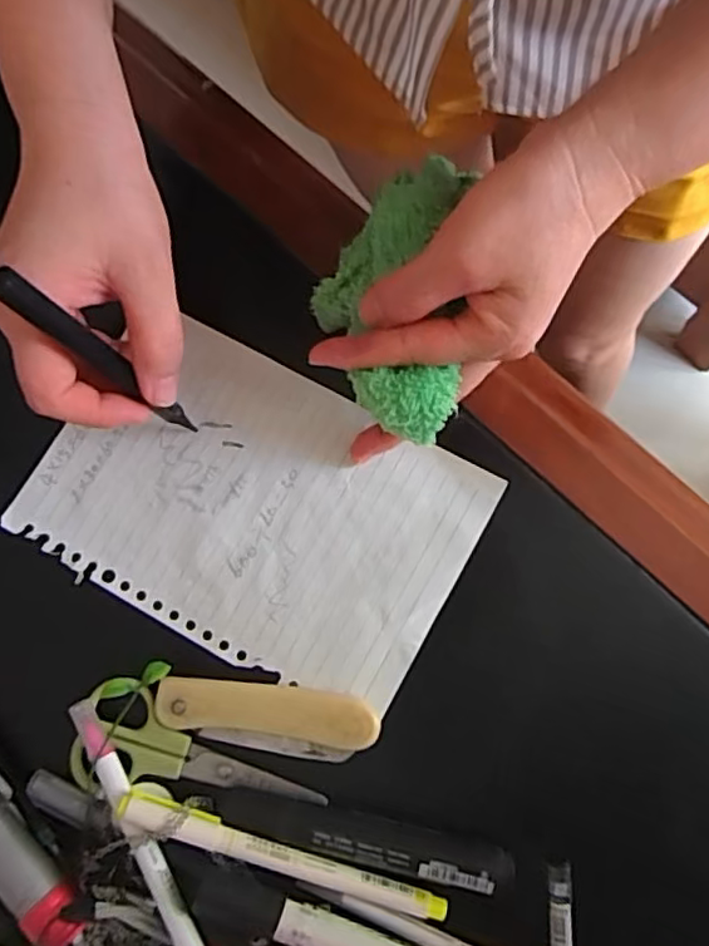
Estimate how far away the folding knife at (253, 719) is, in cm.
33.0
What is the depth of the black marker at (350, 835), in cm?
31.3
